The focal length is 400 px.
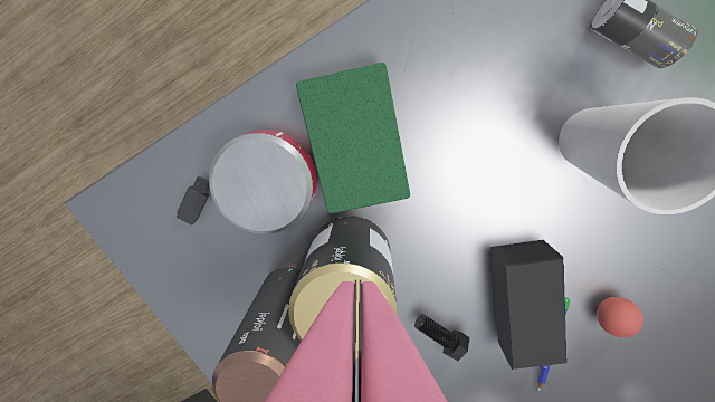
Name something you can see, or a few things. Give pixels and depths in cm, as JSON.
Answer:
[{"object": "sponge", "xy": [354, 137], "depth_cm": 31.8}, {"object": "bolt", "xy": [445, 337], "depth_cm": 37.2}, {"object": "can", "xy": [340, 261], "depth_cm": 26.2}, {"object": "cup", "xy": [651, 155], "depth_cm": 29.5}, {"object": "block", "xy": [530, 303], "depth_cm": 33.3}, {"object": "plug", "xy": [193, 201], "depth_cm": 35.4}]

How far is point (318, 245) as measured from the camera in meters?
0.308

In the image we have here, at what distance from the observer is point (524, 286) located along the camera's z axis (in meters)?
0.329

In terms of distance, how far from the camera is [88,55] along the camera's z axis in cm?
107.0

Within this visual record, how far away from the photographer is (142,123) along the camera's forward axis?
43.90 inches

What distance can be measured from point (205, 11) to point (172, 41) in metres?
0.119

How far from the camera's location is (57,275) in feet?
4.119

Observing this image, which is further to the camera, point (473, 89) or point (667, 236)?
point (667, 236)

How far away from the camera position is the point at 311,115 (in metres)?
0.315

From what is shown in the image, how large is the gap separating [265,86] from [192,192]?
0.114 meters

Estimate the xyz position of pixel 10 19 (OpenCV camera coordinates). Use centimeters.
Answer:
(-91.9, -48.1, 105.2)

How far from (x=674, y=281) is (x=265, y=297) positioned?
371 millimetres

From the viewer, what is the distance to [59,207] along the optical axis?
119.2 centimetres

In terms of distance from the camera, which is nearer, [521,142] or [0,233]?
[521,142]

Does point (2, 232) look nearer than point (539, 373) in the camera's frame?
No

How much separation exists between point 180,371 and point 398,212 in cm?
129.6

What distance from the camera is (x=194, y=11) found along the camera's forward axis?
3.383 feet

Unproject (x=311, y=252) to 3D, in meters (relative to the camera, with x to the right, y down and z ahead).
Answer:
(-0.036, 0.040, 0.307)
